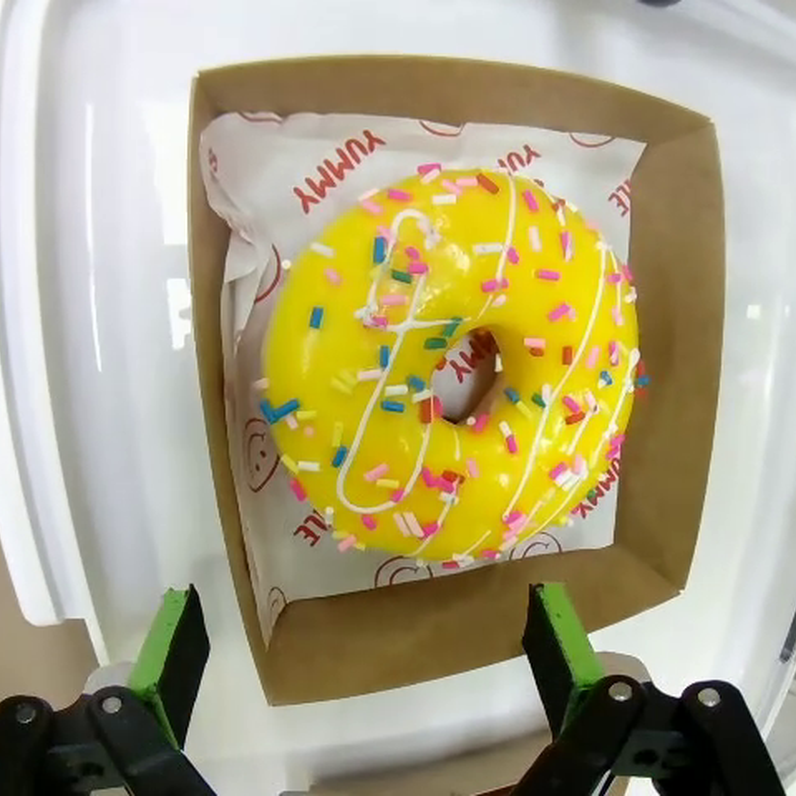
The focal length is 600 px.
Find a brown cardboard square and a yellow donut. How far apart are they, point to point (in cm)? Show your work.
Brown cardboard square: at (345, 645), depth ≈ 15.0 cm
Yellow donut: at (445, 256), depth ≈ 11.3 cm
Difference across the image ≈ 9.5 cm
Depth difference = 15.0 - 11.3 = 3.7 cm
Distance = √(difference across the image² + depth difference²) = √(9.5² + 3.7²) = 10.2 cm
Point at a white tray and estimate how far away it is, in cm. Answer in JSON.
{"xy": [73, 92], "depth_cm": 10.7}
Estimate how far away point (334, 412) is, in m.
0.118
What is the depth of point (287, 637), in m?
0.150
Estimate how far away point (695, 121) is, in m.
0.134
